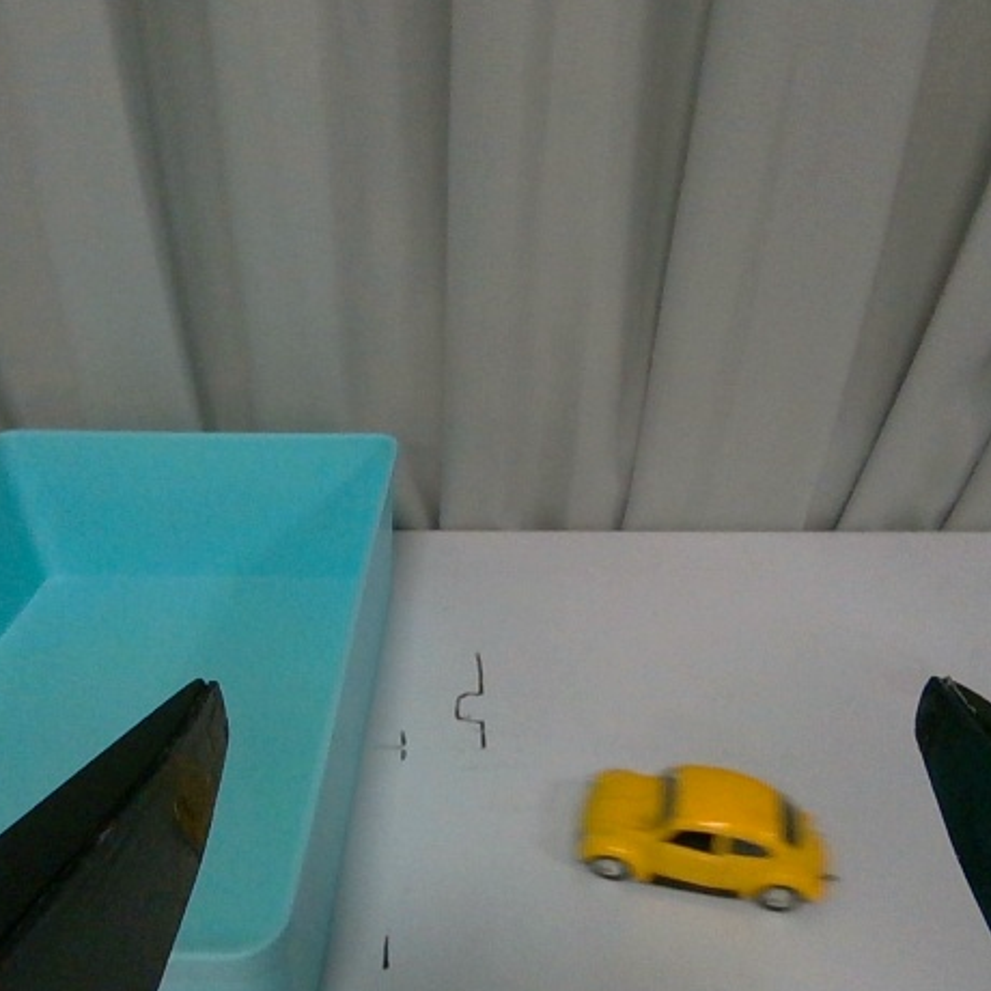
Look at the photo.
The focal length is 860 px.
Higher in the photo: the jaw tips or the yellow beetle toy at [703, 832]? The jaw tips.
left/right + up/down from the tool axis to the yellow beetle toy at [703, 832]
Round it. 3 inches to the right / 9 inches down.
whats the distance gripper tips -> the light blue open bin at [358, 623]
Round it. 11 inches.
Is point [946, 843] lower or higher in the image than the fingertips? Lower.
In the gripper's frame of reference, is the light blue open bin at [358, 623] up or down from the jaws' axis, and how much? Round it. 7 inches down.
